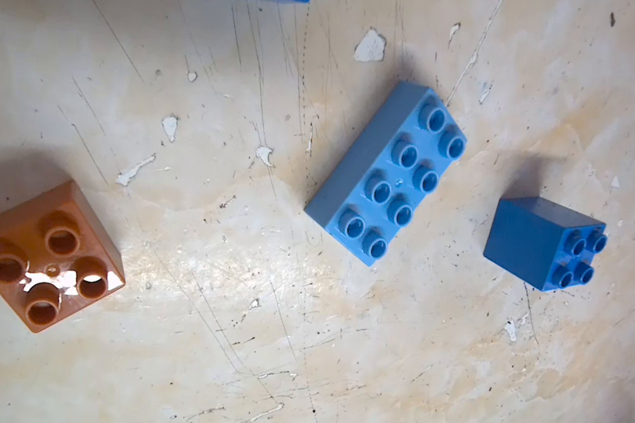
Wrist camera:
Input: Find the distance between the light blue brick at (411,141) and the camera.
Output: 16.6 cm
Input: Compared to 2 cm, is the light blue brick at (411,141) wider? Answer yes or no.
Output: yes
